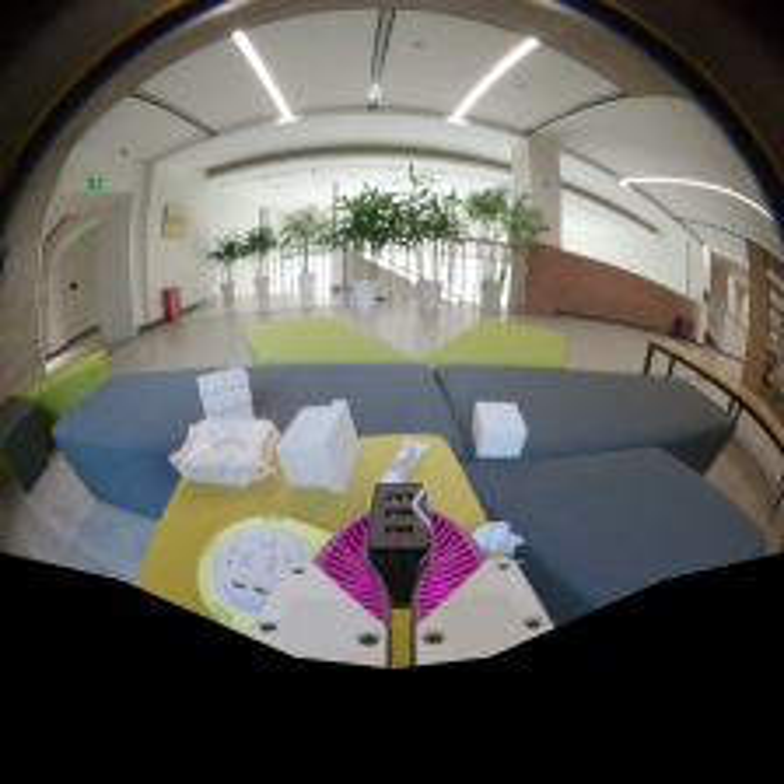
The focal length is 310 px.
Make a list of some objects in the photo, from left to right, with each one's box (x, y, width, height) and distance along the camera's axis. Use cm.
1. wooden table: [136, 434, 350, 234], 31.0 cm
2. red fire extinguisher box: [161, 287, 21, 35], 381.0 cm
3. crumpled white tissue: [168, 420, 112, 66], 37.1 cm
4. round power strip: [196, 518, 133, 112], 20.2 cm
5. green potted plant: [206, 231, 39, 73], 484.5 cm
6. lime green bench: [245, 315, 171, 49], 117.3 cm
7. green potted plant: [245, 228, 31, 73], 493.7 cm
8. white box: [276, 399, 84, 95], 34.4 cm
9. green potted plant: [280, 206, 49, 92], 507.3 cm
10. green potted plant: [332, 186, 67, 126], 336.7 cm
11. small white packet: [382, 441, 45, 42], 41.6 cm
12. lime green bench: [424, 322, 143, 49], 122.3 cm
13. green potted plant: [466, 186, 80, 129], 362.7 cm
14. white box: [472, 402, 56, 56], 49.9 cm
15. crumpled white tissue: [472, 522, 53, 34], 28.1 cm

